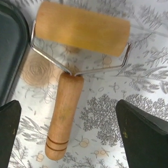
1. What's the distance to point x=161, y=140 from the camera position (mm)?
Roughly 79 mm.
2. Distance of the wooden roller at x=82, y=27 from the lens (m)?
It's roughly 0.180 m from the lens.
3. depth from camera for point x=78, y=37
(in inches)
Around 7.2 in.
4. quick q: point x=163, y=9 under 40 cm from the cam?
Yes
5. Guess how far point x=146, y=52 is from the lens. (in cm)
Estimated at 22.5 cm.
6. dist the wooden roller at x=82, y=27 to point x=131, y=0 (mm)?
Around 74 mm.
